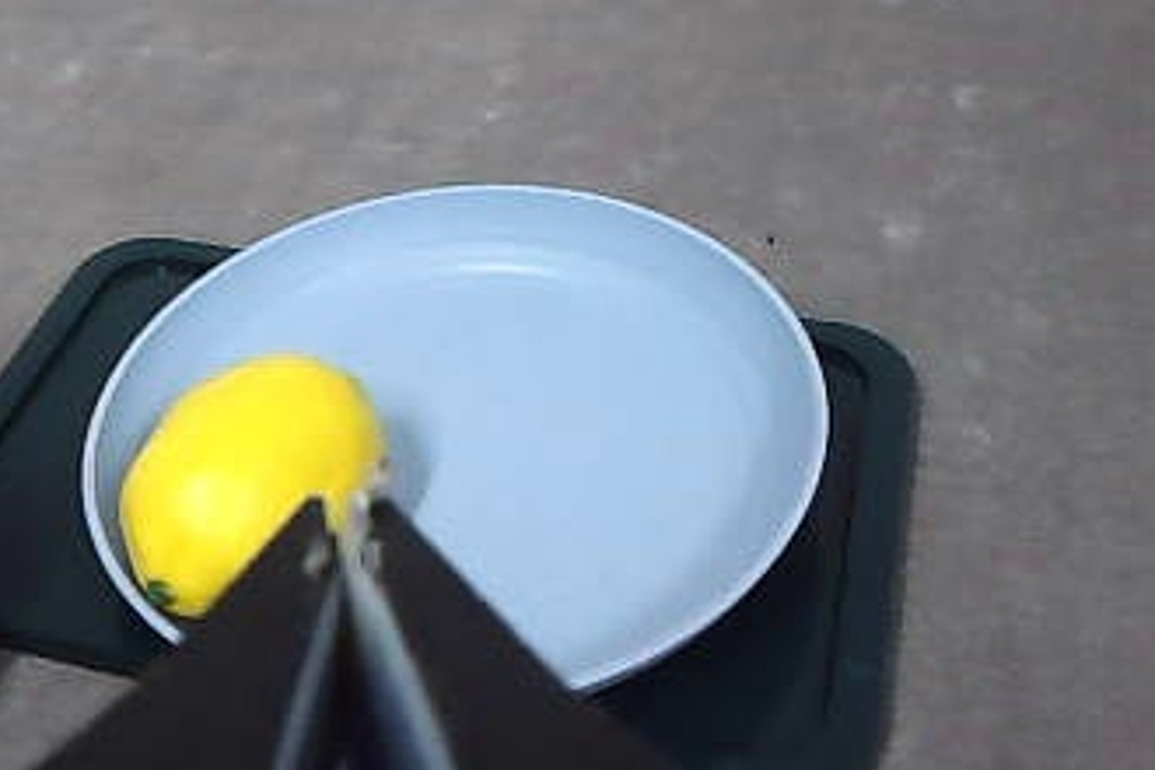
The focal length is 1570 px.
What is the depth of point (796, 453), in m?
0.40
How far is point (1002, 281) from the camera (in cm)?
48.8
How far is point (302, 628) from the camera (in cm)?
10.4
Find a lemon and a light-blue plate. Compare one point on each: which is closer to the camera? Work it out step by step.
Lemon: at (274, 432), depth: about 39.0 cm
Light-blue plate: at (593, 386), depth: about 45.1 cm
Compare the depths: 39.0 < 45.1
Closer: lemon
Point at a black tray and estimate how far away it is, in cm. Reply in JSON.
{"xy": [764, 708], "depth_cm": 37.3}
